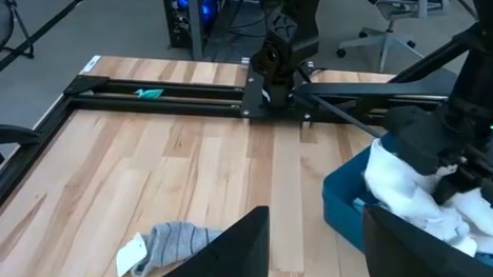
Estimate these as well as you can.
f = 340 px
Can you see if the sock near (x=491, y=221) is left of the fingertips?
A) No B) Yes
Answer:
A) No
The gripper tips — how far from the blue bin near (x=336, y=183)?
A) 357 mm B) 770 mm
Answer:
A) 357 mm
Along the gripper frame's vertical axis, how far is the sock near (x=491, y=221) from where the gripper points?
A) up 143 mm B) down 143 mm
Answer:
B) down 143 mm
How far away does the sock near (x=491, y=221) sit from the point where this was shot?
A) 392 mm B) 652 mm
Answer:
A) 392 mm
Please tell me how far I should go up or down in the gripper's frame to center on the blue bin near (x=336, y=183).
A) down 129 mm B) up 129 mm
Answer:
A) down 129 mm
